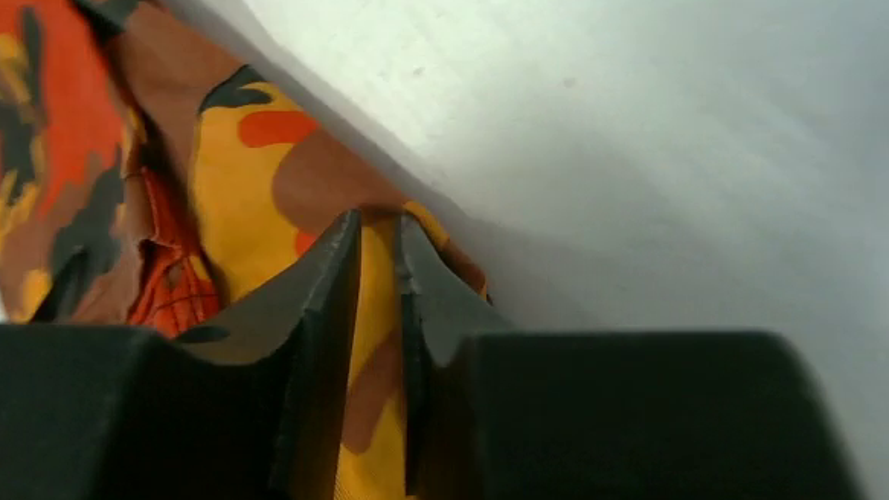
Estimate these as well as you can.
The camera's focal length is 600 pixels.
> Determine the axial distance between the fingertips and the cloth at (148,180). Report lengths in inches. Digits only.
1.7
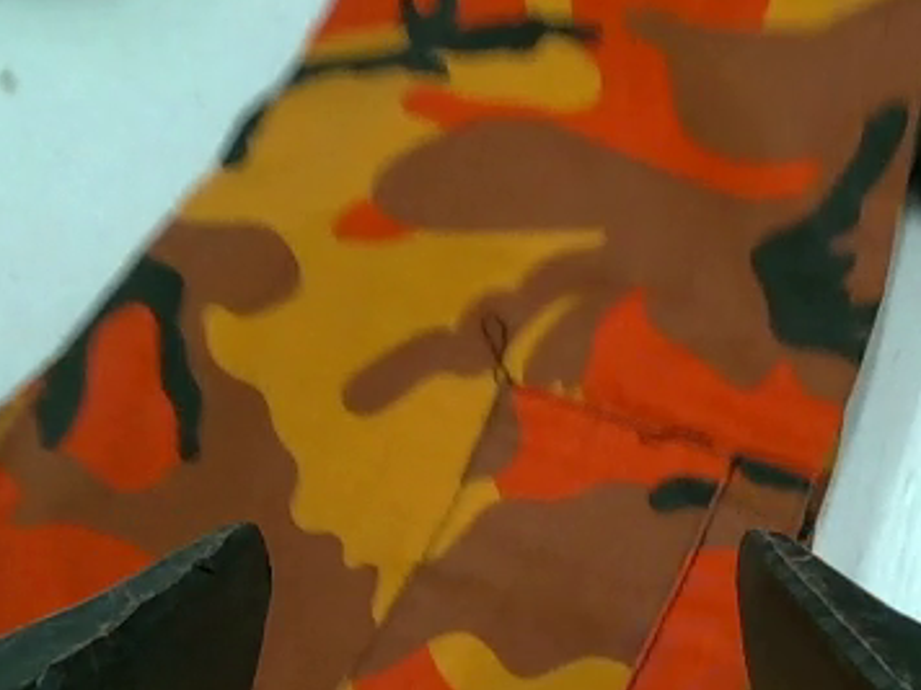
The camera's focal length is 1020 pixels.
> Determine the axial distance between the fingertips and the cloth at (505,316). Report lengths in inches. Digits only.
5.3
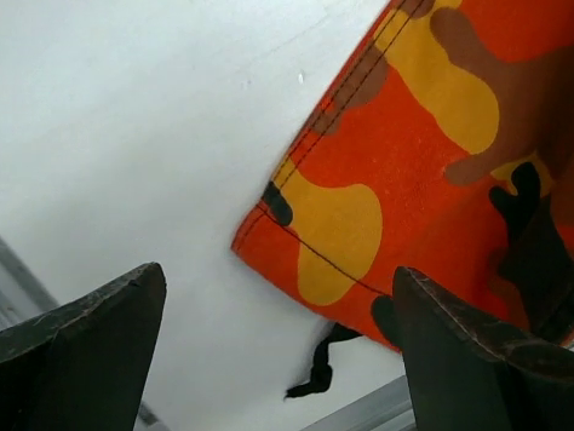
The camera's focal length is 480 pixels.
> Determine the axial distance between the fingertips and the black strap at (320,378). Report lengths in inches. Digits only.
0.5
